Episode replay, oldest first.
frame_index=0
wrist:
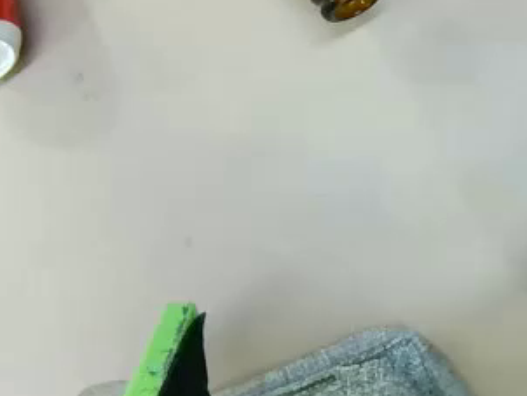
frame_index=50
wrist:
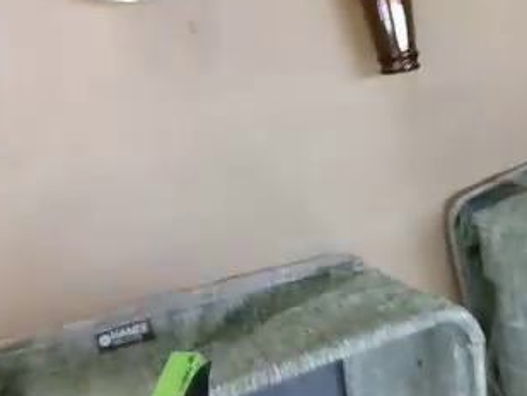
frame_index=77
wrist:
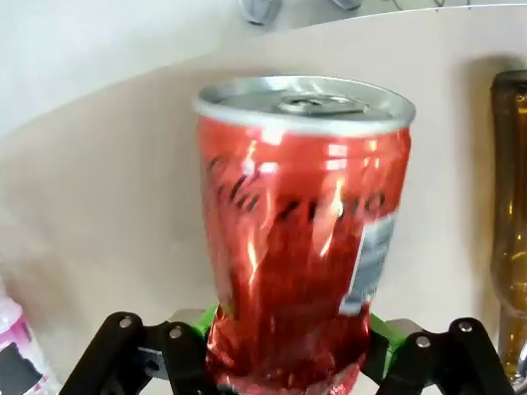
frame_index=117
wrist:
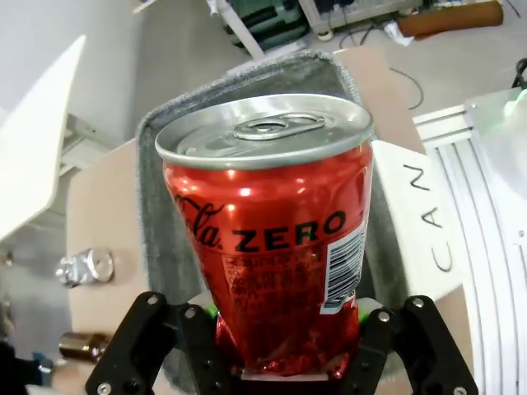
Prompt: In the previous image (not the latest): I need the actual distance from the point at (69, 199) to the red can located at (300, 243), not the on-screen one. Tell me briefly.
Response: roughly 107 mm

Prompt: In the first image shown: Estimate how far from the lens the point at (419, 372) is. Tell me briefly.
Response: Looks like 225 mm.

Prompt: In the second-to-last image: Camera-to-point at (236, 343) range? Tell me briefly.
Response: Roughly 97 mm from the viewpoint.

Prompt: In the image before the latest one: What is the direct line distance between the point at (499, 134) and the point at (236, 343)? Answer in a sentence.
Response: My estimate is 144 mm.

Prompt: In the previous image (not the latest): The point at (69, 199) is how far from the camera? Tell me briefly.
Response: 138 mm.

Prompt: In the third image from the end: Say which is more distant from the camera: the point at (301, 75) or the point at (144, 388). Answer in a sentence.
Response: The point at (301, 75) is farther.

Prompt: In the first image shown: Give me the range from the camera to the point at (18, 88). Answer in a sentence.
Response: The point at (18, 88) sits about 287 mm away.

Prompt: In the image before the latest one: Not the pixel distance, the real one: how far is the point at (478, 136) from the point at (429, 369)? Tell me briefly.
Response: About 117 mm, straight-line.

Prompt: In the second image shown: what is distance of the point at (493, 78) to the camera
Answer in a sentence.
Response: It's roughly 440 mm from the lens.

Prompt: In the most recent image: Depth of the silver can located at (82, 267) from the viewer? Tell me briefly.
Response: Roughly 383 mm from the viewpoint.

